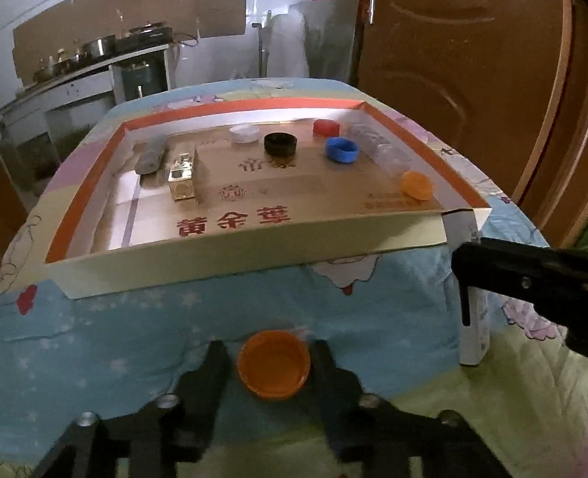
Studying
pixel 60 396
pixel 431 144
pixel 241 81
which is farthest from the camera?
pixel 241 81

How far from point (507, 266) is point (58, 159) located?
210.1 centimetres

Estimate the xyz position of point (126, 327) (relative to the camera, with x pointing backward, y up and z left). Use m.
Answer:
(-0.121, -0.044, 0.087)

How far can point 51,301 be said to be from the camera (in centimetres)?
12.3

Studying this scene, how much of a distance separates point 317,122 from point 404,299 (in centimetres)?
22.8

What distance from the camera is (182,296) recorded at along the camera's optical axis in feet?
0.453

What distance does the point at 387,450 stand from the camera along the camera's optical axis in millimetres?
52

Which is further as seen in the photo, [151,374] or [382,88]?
[382,88]

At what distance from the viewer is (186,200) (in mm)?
197

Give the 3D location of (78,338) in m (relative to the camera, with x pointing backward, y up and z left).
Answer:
(-0.111, -0.050, 0.117)

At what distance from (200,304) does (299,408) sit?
0.073 m

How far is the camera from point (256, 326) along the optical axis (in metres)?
0.129

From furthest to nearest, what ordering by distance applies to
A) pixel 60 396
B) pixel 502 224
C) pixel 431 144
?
pixel 431 144 → pixel 502 224 → pixel 60 396

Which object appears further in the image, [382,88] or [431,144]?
[382,88]

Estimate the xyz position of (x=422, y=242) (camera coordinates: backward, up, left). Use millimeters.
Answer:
(-176, 0, -88)

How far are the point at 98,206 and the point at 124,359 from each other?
13.8cm

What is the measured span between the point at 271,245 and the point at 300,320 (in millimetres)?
41

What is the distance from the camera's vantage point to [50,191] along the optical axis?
0.214 meters

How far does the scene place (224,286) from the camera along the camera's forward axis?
145mm

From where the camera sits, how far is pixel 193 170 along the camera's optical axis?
7.67 inches

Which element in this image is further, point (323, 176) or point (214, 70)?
point (214, 70)

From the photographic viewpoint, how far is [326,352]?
0.106 meters

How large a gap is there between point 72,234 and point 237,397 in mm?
148
